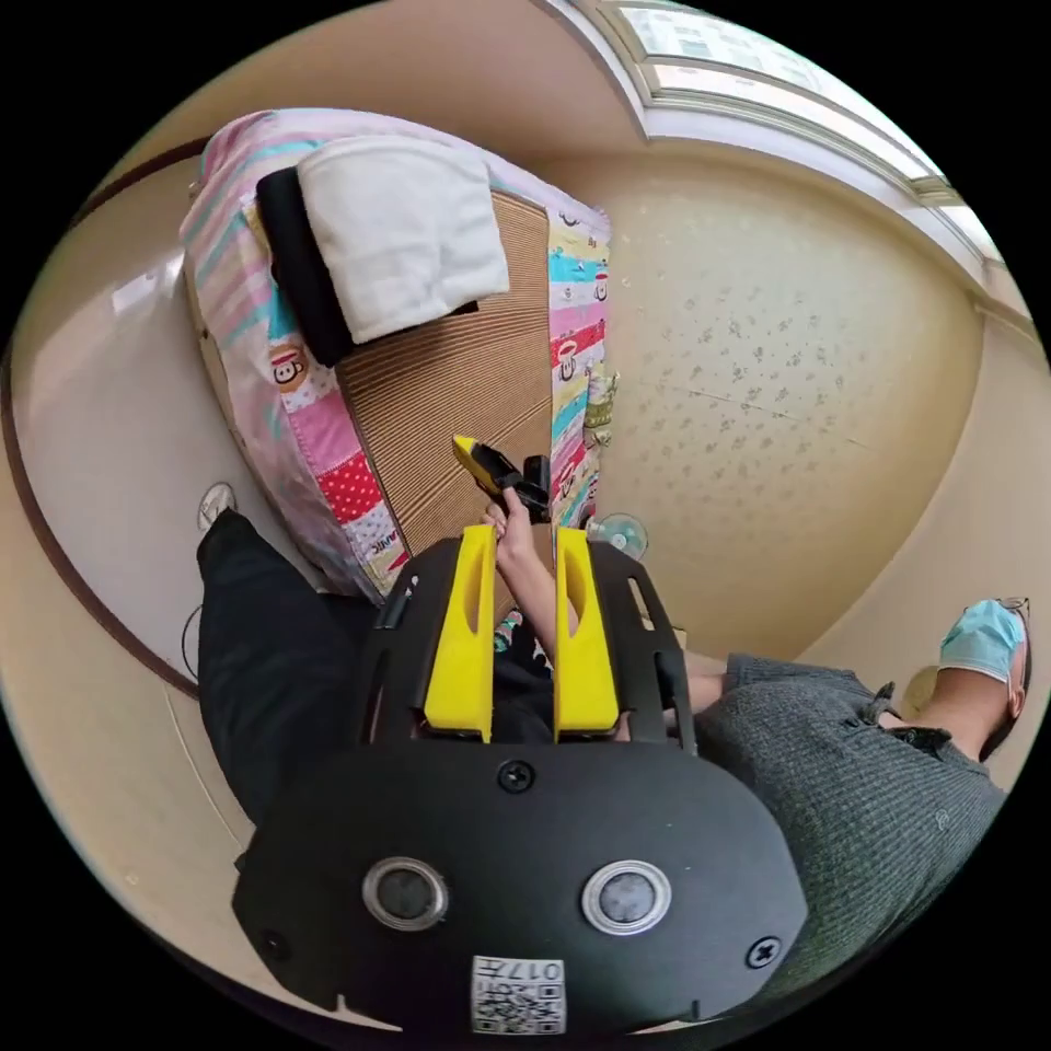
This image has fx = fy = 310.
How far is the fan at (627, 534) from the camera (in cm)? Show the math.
Real span: about 40.1 cm
Opposite edges: (601, 520), (647, 545)
Span in pixels = sqrt((647 - 601)^2 + (545 - 520)^2) = 52 px
Distance = focal length * real span / span in pixels = 310 * 40.1 / 52 = 239.1 cm
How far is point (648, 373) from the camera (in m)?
1.718
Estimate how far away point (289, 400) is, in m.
0.407
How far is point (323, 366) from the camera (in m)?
0.429
